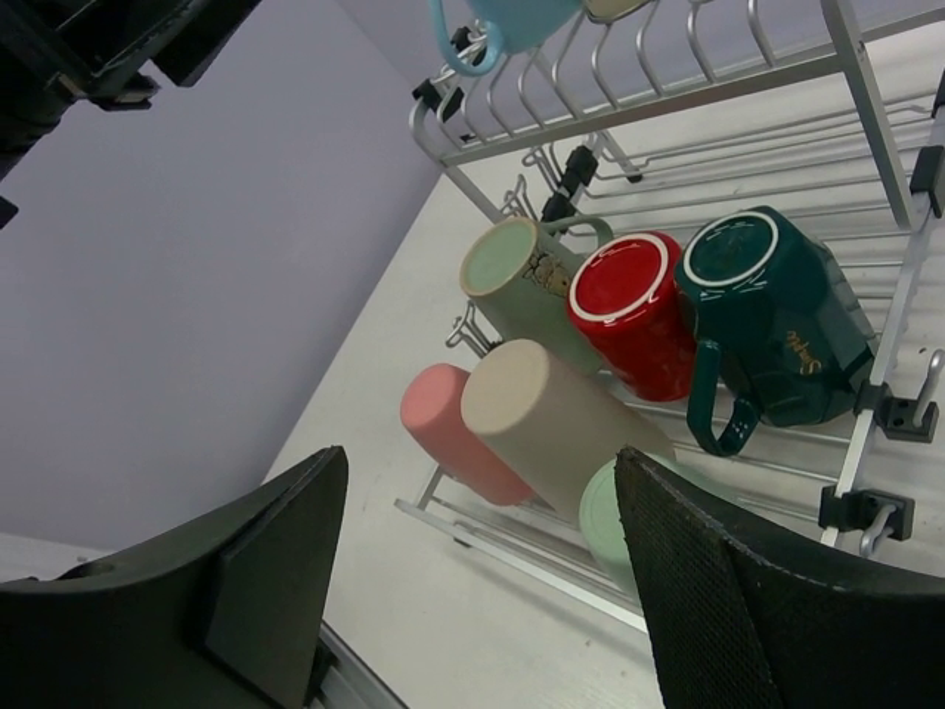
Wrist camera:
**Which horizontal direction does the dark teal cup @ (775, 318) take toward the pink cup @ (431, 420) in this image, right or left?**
left

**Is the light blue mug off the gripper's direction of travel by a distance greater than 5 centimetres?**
no

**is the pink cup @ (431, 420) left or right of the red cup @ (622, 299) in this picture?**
left

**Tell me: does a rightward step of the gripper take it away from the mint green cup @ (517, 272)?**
no

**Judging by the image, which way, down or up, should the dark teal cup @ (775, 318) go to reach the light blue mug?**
up

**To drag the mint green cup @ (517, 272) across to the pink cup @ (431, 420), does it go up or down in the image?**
down

